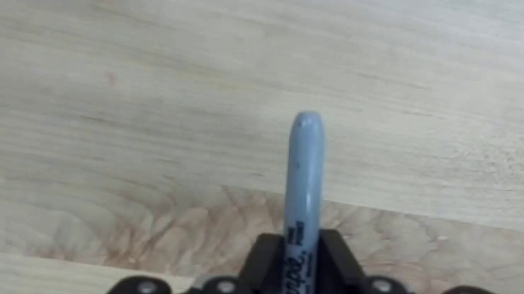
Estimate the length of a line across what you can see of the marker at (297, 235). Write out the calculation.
True size ≈ 1.1 cm
Edge pixels: (283, 235), (319, 237)
Apparent size = √((319 - 283)² + (237 - 235)²) = 36 px
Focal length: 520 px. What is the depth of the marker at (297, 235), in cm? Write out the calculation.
Depth = focal length · true size / apparent size = 520 · 1.1 / 36 = 15.9 cm
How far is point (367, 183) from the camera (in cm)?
22.2
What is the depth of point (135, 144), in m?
0.209
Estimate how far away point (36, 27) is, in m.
0.196
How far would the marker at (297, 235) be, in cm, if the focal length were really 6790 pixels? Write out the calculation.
Depth = focal length · true size / apparent size = 6790 · 1.1 / 36 = 207.5 cm
